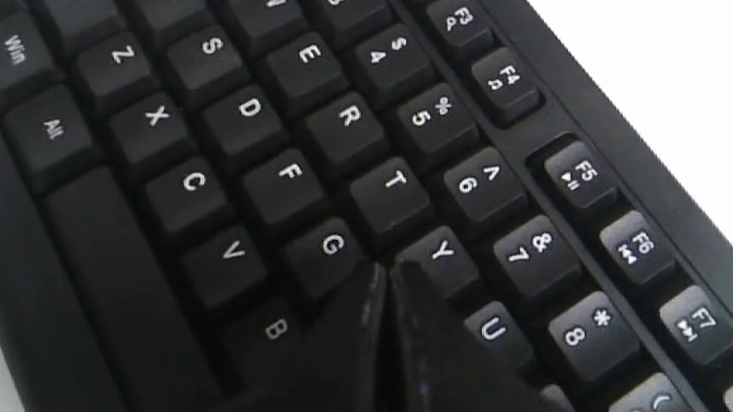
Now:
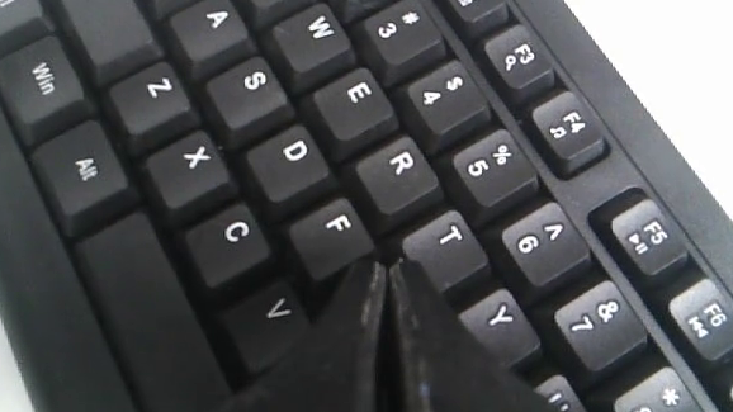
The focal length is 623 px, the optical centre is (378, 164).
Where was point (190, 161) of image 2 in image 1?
[151, 119]
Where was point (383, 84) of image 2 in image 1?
[332, 45]
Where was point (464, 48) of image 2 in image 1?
[407, 12]
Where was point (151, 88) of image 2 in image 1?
[115, 55]
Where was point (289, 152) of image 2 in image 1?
[245, 109]
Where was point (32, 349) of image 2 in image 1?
[1, 297]
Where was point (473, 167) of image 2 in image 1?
[417, 118]
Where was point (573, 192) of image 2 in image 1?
[511, 138]
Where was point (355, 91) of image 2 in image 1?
[306, 53]
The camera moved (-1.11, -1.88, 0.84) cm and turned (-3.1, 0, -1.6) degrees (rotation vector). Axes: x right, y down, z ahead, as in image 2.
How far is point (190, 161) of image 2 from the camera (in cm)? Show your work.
In image 1: (151, 119)
Lens distortion: small
Corrected for the turn = (151, 119) rotated by (3.1, 0, 1.6) degrees = (152, 79)
Shift in y = 79 - 161 = -82 px
Pixels from centre = 79 - 164 = -85 px
Depth = (focal length * move down - pixels from centre * move ahead) / shift = (623 * (-1.88) - (-85) * 0.84) / (-82) = (-1171.24 - (-71.4)) / (-82) = -1099.84 / (-82) = 13.4 cm
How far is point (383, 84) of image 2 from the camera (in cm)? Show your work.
In image 1: (332, 45)
Lens distortion: small
Corrected for the turn = (332, 45) rotated by (3.1, 0, 1.6) degrees = (335, 8)
Shift in y = 8 - 84 = -76 px
Pixels from centre = 8 - 164 = -156 px
Depth = (focal length * move down - pixels from centre * move ahead) / shift = (623 * (-1.88) - (-156) * 0.84) / (-76) = (-1171.24 - (-131.04)) / (-76) = -1040.2 / (-76) = 13.7 cm
